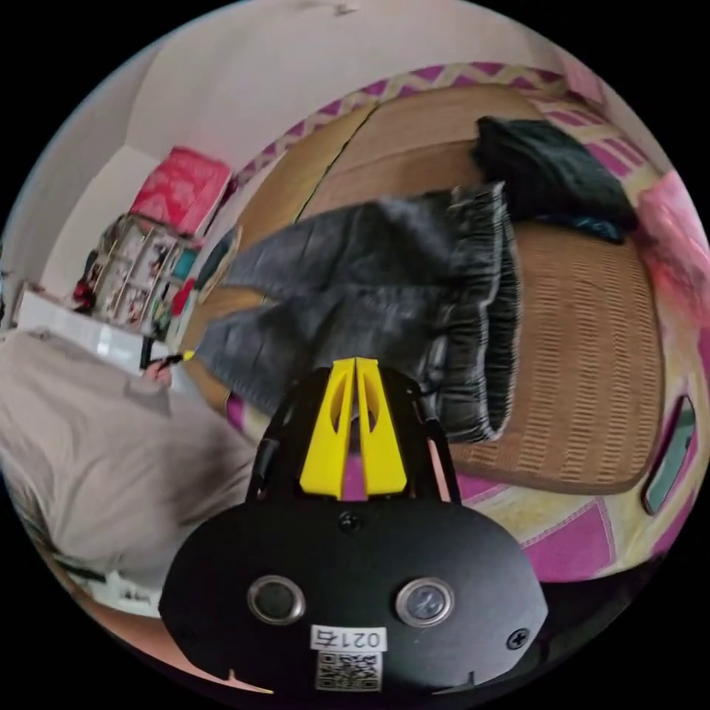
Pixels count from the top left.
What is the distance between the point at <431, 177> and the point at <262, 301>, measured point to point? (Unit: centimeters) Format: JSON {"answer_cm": 54.8}
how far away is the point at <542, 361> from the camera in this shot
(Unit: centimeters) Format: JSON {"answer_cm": 20.1}
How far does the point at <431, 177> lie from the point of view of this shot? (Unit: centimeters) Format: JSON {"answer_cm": 35.3}
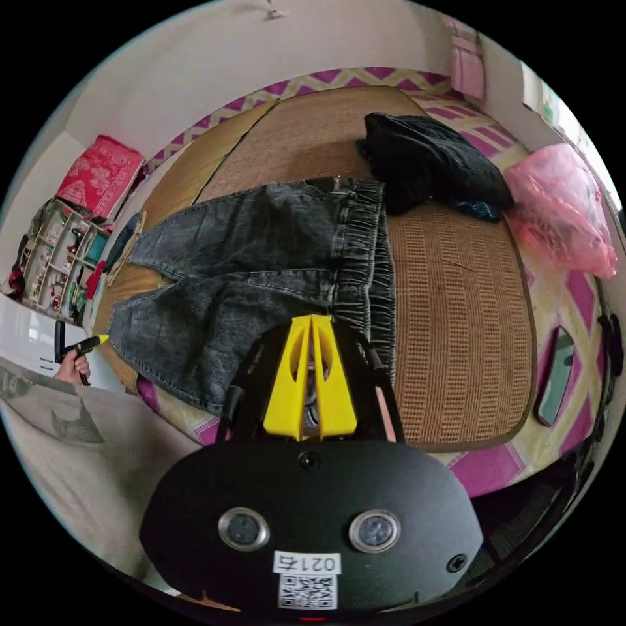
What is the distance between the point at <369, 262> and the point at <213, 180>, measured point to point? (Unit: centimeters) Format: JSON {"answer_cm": 69.1}
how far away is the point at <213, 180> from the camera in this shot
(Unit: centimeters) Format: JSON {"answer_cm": 52.3}
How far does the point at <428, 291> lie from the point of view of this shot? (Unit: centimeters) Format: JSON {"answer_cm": 25.0}
